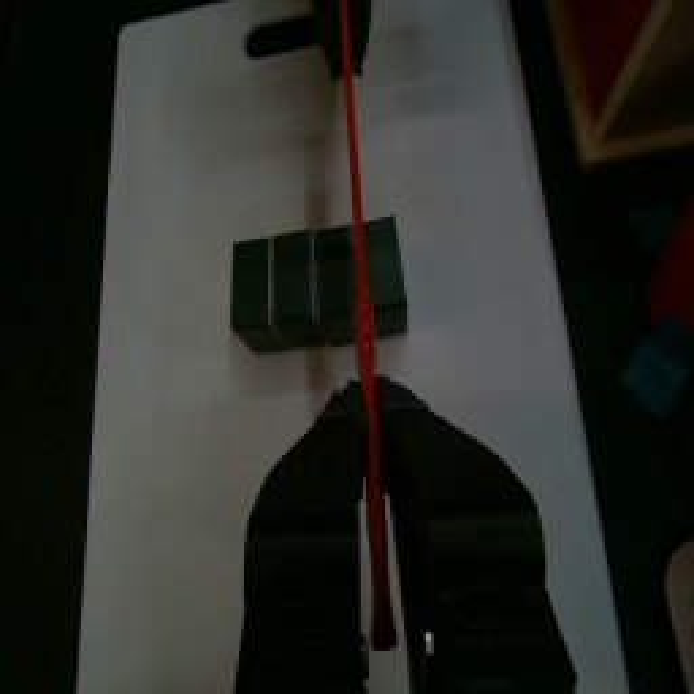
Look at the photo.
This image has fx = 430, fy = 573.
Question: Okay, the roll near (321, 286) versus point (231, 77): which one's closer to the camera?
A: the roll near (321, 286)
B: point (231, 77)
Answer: A: the roll near (321, 286)

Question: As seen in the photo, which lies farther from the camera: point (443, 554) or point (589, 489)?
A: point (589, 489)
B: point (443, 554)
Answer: A: point (589, 489)

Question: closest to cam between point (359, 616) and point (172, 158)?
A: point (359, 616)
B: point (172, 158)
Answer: A: point (359, 616)

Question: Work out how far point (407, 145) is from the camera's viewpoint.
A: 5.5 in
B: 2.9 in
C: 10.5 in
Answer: C: 10.5 in

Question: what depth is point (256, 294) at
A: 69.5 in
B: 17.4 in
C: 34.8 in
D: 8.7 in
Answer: D: 8.7 in

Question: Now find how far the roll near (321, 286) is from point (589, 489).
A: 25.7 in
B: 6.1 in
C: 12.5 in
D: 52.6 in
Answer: B: 6.1 in

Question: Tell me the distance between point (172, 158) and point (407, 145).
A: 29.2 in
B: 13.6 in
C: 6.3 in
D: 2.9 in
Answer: C: 6.3 in

